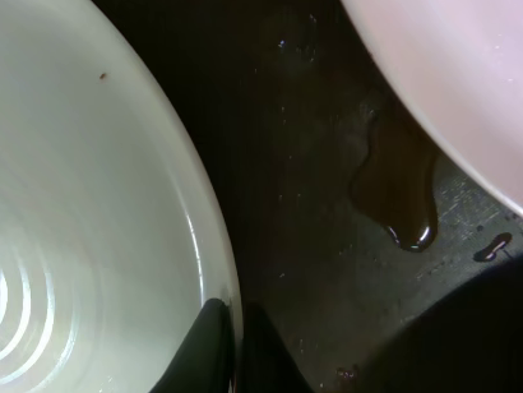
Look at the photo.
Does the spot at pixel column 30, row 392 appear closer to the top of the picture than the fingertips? No.
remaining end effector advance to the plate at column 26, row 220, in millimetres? 23 mm from the fingertips.
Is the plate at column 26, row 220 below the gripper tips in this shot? No.
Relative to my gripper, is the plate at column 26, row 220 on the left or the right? left
